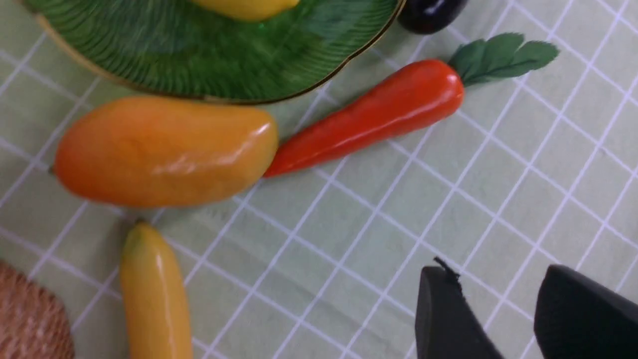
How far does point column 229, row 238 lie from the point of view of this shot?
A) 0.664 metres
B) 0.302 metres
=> B
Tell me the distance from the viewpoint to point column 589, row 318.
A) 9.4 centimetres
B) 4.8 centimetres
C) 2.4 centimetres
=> A
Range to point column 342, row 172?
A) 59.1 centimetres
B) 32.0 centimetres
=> B
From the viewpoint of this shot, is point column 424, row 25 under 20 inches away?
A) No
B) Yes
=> B
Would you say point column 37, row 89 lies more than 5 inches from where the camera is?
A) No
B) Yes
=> B
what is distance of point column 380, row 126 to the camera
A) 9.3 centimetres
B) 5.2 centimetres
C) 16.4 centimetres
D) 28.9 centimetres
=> D
